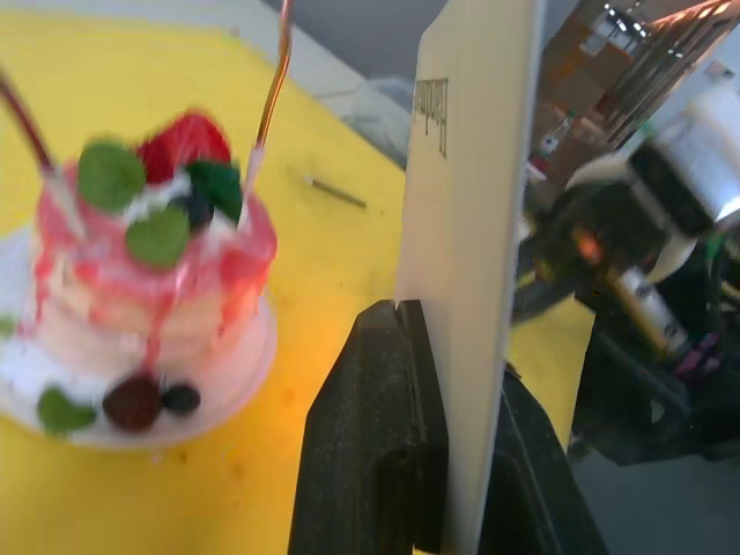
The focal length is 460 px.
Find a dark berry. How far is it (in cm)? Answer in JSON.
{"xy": [180, 399], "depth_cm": 16.8}
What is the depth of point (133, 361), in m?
0.160
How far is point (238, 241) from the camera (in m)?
0.167
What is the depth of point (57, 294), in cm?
14.7
